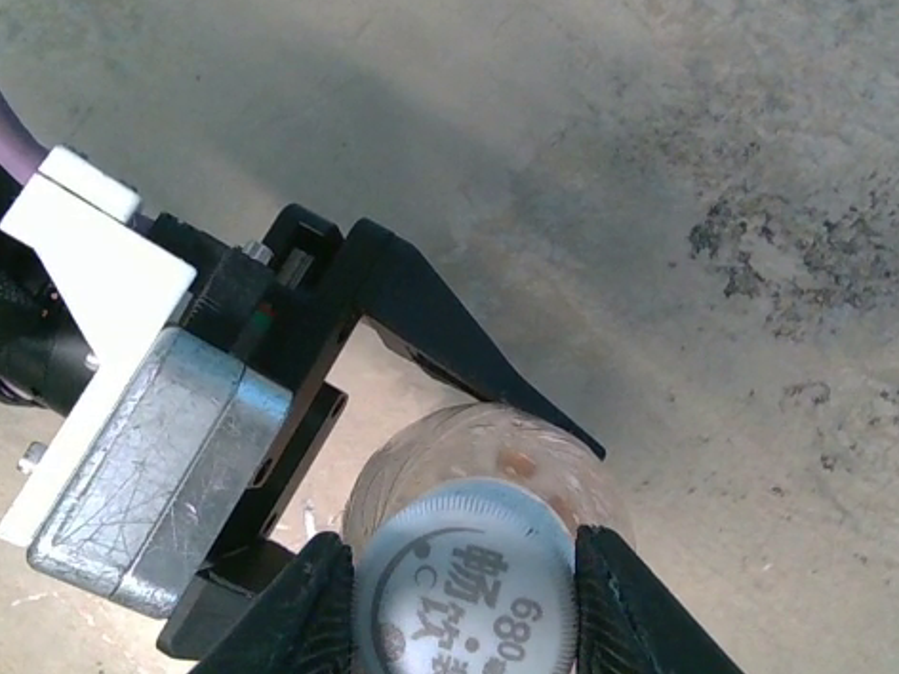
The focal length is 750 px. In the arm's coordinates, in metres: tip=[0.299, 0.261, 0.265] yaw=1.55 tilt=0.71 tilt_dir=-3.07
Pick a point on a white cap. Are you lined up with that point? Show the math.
White cap: at (469, 633)
Spot straight below the gripper: (465, 569)
Gap right in the image ≈ 0.001 m
Gap up in the image ≈ -0.008 m
Image right, in the arm's axes = (cos(yaw), sin(yaw)) = (cos(1.55), sin(1.55)) = (0.021, 1.000)
Image up, in the arm's axes = (-sin(yaw), cos(yaw)) = (-1.000, 0.021)
Move = gap right × image right + gap up × image up = 0.001 × (0.021, 1.000) + (-0.008) × (-1.000, 0.021) = (0.008, 0.001) m
Goal = tip + move = (0.299, 0.261) + (0.008, 0.001) = (0.307, 0.262) m
Length of the move = √(0.008² + 0.001²) = 0.008 m
Lined up (within 0.02 m)? 0.008 < 0.02, so yes
